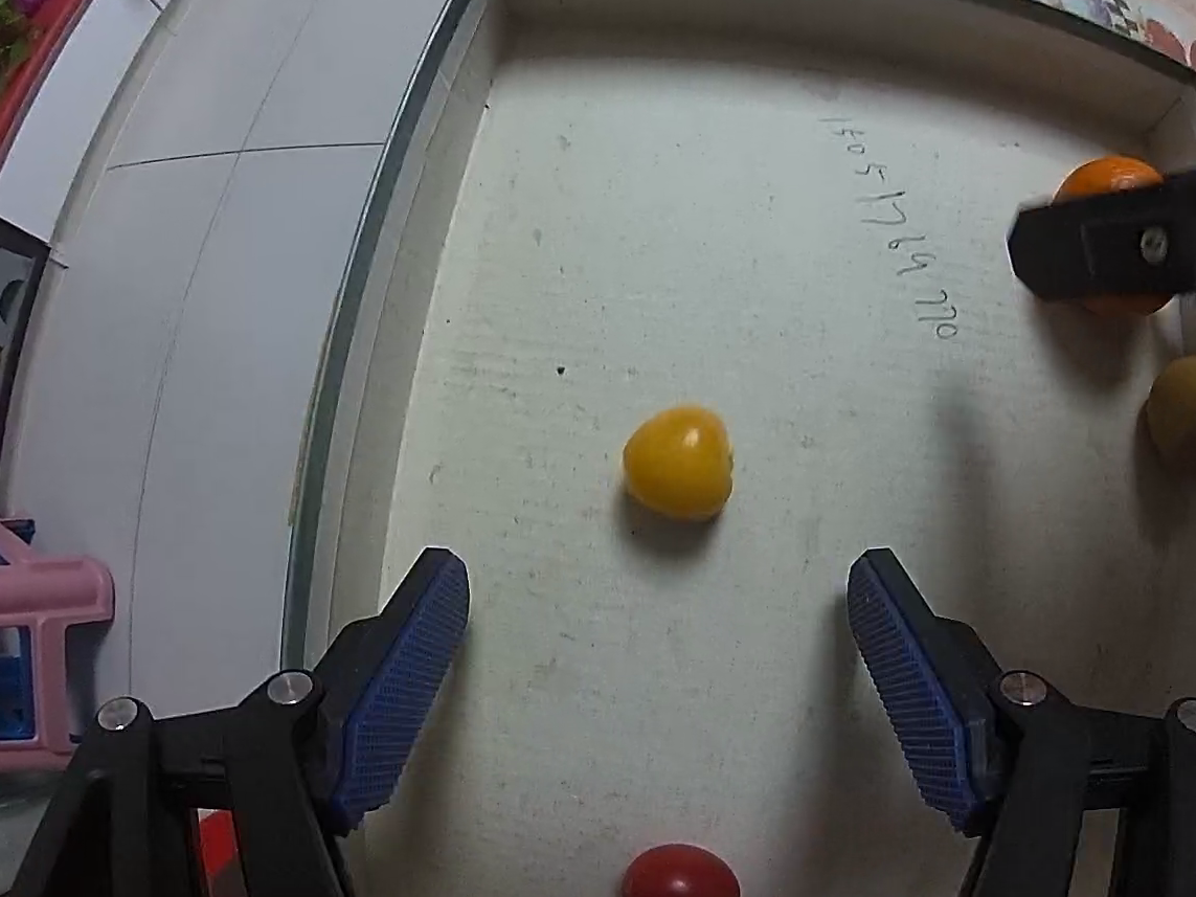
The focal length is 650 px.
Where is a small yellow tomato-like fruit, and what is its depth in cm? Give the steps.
Location: (678, 461)
Edge pixels: (678, 406), (678, 521)
Apparent size = 521 − 406 = 115 px
True size ≈ 2.2 cm
Depth = focal length × true size / apparent size = 650 × 2.2 / 115 = 12.4 cm
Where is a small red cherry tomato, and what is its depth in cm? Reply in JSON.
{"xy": [680, 890], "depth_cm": 9.9}
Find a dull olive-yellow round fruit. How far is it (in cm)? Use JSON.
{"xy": [1193, 408], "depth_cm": 11.4}
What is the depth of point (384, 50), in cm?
89.1
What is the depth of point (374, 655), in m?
0.084
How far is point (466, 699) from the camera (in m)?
0.128
